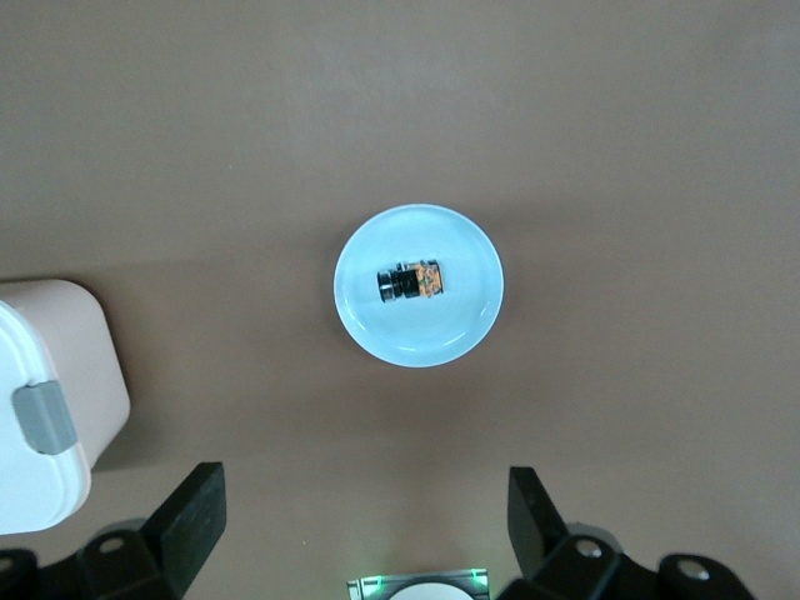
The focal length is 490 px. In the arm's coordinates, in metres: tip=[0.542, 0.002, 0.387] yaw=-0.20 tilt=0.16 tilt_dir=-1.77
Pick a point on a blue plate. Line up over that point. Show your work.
Blue plate: pixel (409, 331)
Spot straight below the gripper: (389, 262)
Gap right in the picture ≈ 0.022 m
Gap up in the picture ≈ -0.082 m
Picture right, in the arm's axes = (cos(yaw), sin(yaw)) = (cos(-0.20), sin(-0.20)) = (0.980, -0.199)
Picture up, in the arm's axes = (-sin(yaw), cos(yaw)) = (0.199, 0.980)
Move = gap right × picture right + gap up × picture up = 0.022 × (0.980, -0.199) + (-0.082) × (0.199, 0.980) = (0.005, -0.085) m
Target = tip + move = (0.542, 0.002) + (0.005, -0.085) = (0.547, -0.083) m
Distance to move = √(0.005² + (-0.085)²) = 0.085 m
Lined up before moving (within 0.02 m)? 0.085 ≥ 0.02, so no
